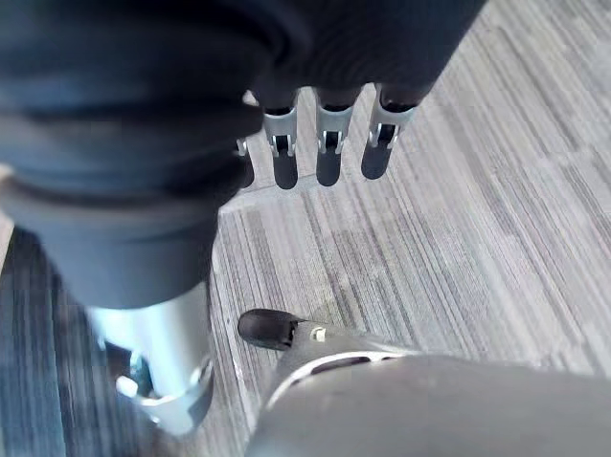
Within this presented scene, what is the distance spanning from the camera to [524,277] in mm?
582

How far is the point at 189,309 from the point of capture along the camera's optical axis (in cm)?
6.8

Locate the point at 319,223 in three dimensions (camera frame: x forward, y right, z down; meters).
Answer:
(0.596, 0.027, -0.010)

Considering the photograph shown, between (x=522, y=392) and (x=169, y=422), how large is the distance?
10.2 cm

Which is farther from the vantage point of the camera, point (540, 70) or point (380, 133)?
point (540, 70)

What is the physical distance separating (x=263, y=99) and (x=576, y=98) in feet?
2.904

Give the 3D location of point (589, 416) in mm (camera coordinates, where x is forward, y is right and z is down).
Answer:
(84, 79, 53)

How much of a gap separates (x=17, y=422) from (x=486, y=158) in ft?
3.180

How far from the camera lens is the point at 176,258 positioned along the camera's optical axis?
59 millimetres

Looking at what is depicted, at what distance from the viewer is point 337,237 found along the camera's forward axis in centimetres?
58.9

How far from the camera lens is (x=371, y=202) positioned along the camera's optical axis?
613 millimetres

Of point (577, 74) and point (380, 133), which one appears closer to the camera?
point (380, 133)

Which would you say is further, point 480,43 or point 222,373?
point 480,43

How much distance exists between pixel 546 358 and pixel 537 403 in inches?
23.98

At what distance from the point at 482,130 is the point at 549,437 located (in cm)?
71.4

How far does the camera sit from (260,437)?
0.262ft

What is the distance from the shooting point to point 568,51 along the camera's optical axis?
0.732m

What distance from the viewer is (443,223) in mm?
606

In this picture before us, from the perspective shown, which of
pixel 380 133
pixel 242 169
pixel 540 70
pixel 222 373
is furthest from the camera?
pixel 540 70

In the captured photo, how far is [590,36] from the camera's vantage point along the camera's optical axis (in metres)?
0.752

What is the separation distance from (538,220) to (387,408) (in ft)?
2.269

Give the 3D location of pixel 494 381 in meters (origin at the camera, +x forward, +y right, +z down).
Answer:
(0.092, 0.057, 0.047)

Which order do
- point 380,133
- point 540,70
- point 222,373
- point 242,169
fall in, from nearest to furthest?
1. point 242,169
2. point 380,133
3. point 222,373
4. point 540,70
